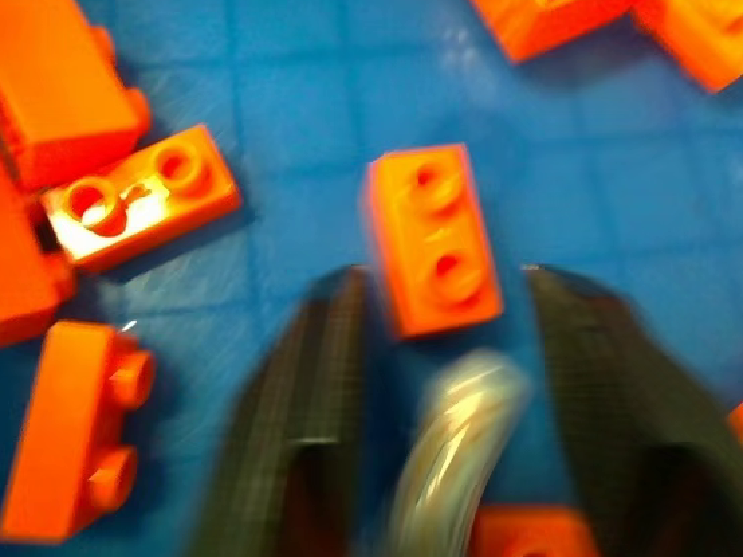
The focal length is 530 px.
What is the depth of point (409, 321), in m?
0.094
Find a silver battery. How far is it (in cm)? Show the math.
Pixel: (460, 442)
Edge pixels: (410, 450), (488, 479)
Apparent span = sqrt((488 - 410)^2 + (479 - 450)^2) = 83 px
Physical span ≈ 1.3 cm
Distance = focal length * physical span / apparent span = 530 * 1.3 / 83 = 8.3 cm
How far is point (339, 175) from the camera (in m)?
0.109
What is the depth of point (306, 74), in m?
0.114
